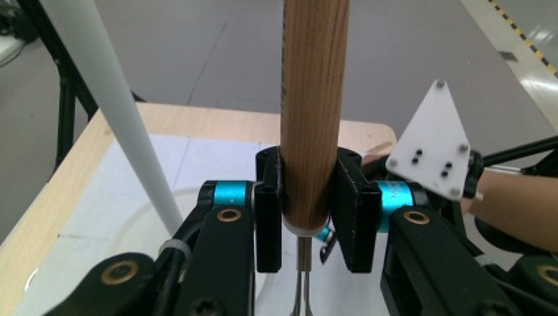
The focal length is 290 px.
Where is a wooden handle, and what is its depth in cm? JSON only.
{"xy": [315, 17], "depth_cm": 7.6}
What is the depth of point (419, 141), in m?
0.221
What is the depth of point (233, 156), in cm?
48.5
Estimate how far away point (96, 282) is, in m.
0.052
